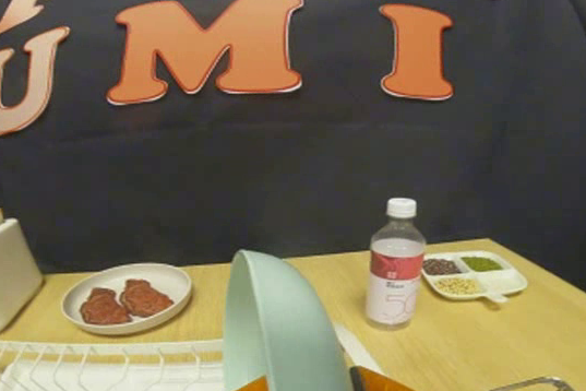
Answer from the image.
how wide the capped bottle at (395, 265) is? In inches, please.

About 2.3 inches

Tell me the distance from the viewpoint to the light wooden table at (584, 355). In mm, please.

About 311 millimeters

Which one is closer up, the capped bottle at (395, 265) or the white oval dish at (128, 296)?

The capped bottle

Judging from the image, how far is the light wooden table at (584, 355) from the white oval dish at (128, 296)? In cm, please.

About 59.2 centimeters

